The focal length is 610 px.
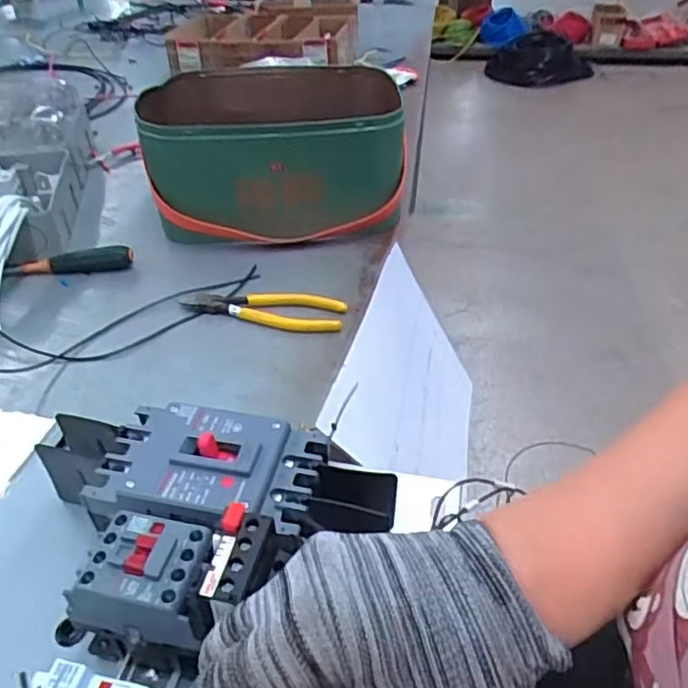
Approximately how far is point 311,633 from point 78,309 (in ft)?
1.665

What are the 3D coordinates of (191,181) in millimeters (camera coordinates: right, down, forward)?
(-162, -172, 643)

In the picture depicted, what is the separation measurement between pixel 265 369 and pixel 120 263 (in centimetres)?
23.5

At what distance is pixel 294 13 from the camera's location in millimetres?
1210

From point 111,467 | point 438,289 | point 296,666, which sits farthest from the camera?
point 438,289

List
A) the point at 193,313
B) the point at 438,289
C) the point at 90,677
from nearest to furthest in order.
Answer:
1. the point at 90,677
2. the point at 193,313
3. the point at 438,289

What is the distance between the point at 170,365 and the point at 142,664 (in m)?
0.265

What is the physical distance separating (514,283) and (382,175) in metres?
1.172

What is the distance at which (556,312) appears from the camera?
171.2cm

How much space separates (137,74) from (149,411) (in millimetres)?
1015

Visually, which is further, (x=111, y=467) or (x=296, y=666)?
(x=111, y=467)

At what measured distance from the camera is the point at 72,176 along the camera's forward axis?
75.2cm

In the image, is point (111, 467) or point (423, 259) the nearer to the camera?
point (111, 467)

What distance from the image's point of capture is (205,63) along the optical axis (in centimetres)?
112.0

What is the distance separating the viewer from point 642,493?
0.243m

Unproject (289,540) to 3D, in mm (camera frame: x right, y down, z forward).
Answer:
(-30, 108, 334)

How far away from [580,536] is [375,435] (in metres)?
0.253

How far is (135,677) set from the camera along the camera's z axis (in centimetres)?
32.8

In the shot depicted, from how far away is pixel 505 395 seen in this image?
4.545 feet

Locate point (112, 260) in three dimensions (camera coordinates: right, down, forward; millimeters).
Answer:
(-250, -90, 657)

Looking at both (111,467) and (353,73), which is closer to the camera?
(111,467)

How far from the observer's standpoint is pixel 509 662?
0.660 feet

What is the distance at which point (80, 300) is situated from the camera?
2.041 ft
